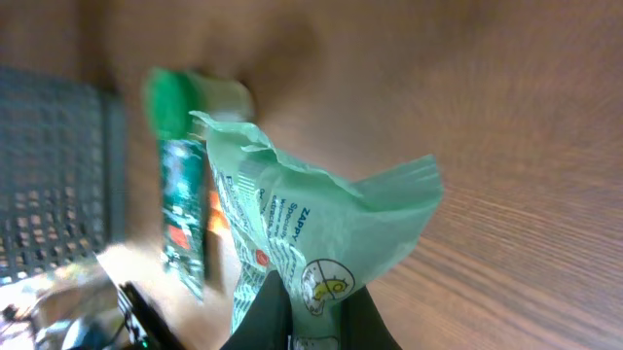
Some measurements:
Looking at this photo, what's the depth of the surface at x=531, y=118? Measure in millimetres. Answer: 169 mm
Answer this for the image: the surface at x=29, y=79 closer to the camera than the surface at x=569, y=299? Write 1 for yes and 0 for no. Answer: 0
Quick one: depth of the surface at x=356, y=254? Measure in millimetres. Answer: 74 mm
